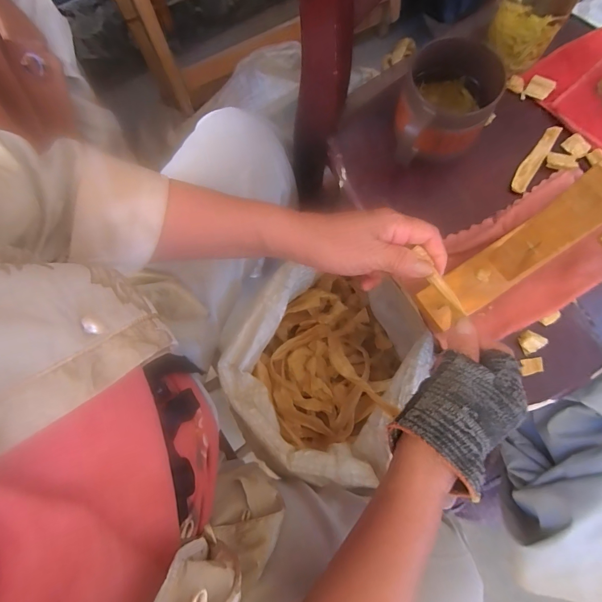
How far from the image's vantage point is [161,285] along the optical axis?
1.276ft

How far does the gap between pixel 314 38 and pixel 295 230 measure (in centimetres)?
18.3

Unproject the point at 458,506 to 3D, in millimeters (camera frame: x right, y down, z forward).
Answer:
(317, 415, 722)

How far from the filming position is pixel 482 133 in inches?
16.28

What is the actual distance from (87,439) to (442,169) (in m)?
0.409

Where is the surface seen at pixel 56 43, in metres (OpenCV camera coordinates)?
(-0.297, -0.313, 0.436)

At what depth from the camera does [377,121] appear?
41.7cm

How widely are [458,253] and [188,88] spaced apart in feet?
2.267

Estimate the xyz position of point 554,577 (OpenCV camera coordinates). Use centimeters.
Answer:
(32.3, 35.1, 45.4)

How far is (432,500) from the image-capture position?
23.5 cm

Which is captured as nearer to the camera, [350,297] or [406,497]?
[406,497]

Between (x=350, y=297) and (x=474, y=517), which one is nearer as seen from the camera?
(x=350, y=297)

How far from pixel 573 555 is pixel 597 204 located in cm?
44.9

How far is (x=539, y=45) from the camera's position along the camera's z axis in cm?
39.8

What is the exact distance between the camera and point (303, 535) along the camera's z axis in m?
0.350

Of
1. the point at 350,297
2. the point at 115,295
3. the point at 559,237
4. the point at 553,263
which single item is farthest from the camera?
the point at 350,297

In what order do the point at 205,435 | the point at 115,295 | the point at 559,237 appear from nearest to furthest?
the point at 115,295, the point at 559,237, the point at 205,435

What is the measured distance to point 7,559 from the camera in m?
0.147

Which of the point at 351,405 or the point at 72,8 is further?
the point at 72,8

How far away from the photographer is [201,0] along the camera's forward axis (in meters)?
0.852

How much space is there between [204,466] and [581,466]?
44.8 centimetres

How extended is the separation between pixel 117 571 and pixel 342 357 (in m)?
0.333

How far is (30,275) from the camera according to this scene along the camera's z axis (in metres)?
0.171
